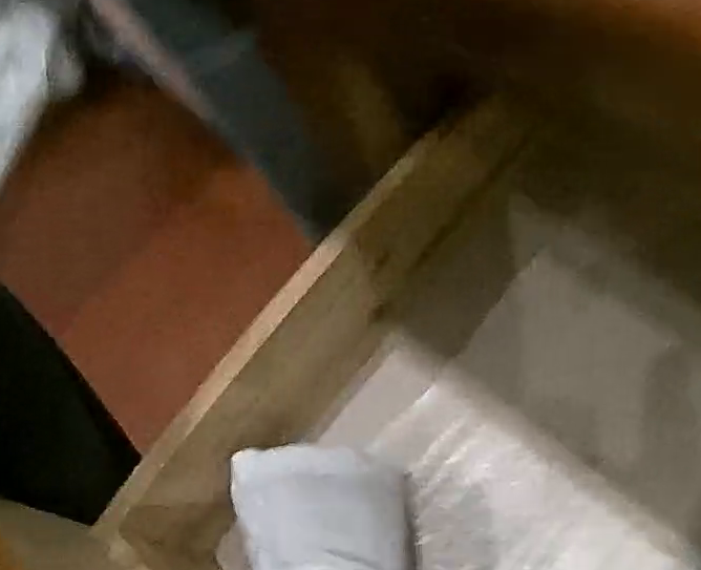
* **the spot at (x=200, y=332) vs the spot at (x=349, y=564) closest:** The spot at (x=349, y=564).
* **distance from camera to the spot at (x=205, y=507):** 26 cm.
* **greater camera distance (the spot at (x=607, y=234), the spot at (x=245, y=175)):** The spot at (x=245, y=175).
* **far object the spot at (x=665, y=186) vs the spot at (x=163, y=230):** The spot at (x=163, y=230).
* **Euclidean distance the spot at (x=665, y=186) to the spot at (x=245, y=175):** 56 cm.
